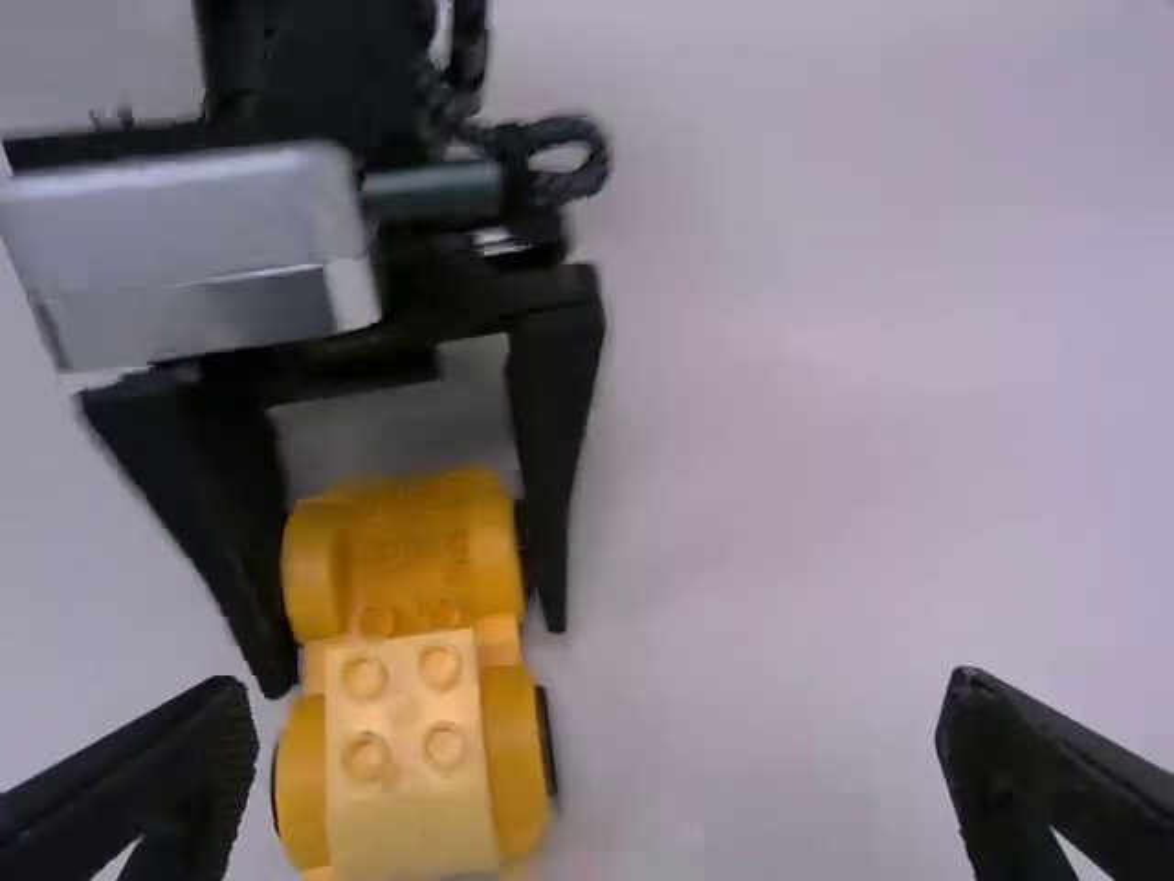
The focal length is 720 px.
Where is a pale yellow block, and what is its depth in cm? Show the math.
Position in the image: (409, 802)
Edges: (328, 765), (485, 749)
Size in pixels = sqrt((485 - 328)^2 + (765 - 749)^2) = 158 px
True size: about 3.2 cm
Depth = focal length * true size / size in pixels = 720 * 3.2 / 158 = 14.6 cm
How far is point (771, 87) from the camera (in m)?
0.299
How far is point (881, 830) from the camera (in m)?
0.176
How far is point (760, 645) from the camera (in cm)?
19.5
